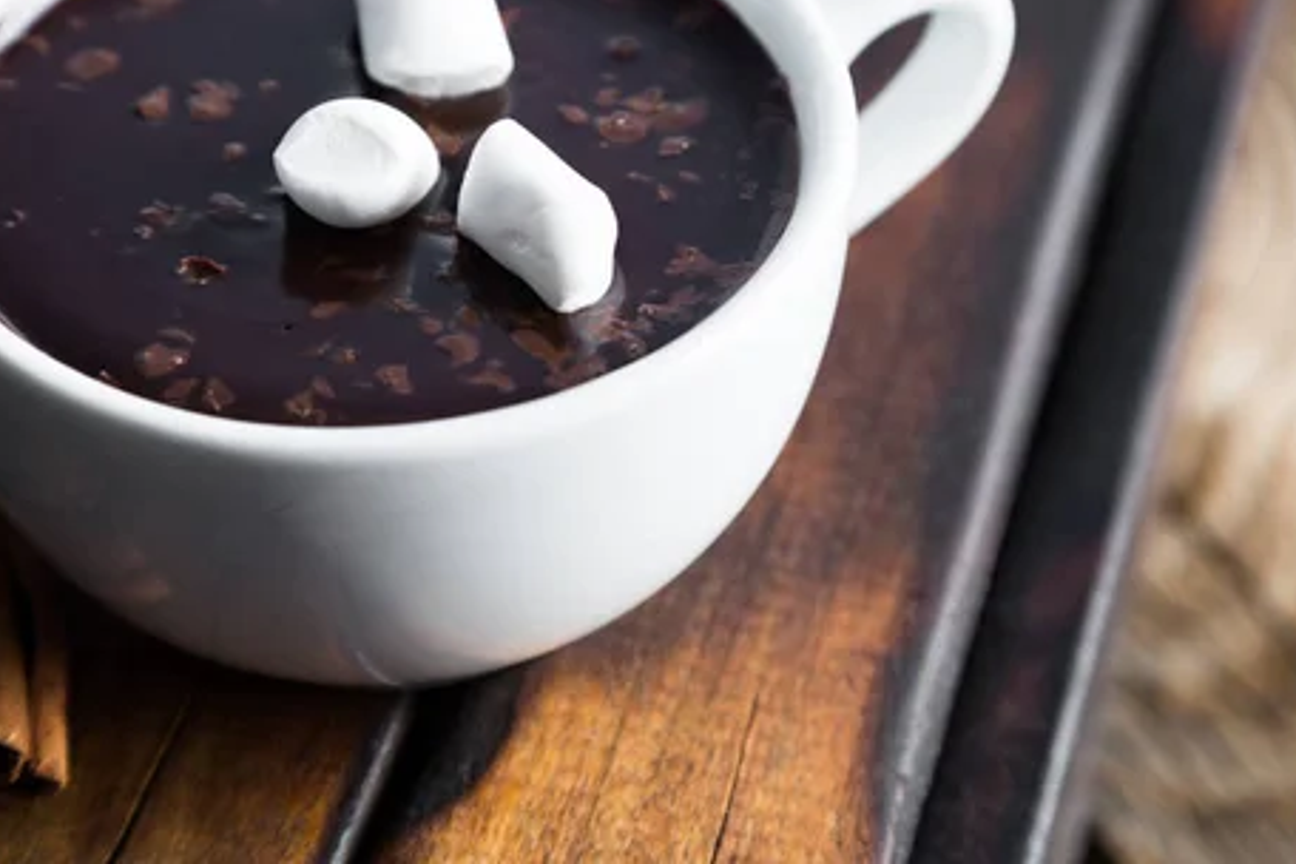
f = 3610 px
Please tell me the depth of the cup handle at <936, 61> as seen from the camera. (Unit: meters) 0.39 m from the camera.
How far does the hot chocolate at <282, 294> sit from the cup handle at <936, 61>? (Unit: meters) I get 0.08 m.
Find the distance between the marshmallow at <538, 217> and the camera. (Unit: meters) The depth is 0.34 m.
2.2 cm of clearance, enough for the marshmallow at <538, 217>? yes
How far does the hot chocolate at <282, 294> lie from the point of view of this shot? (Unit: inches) About 14 in.
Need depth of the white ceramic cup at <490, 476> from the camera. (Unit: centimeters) Estimated at 33 cm.
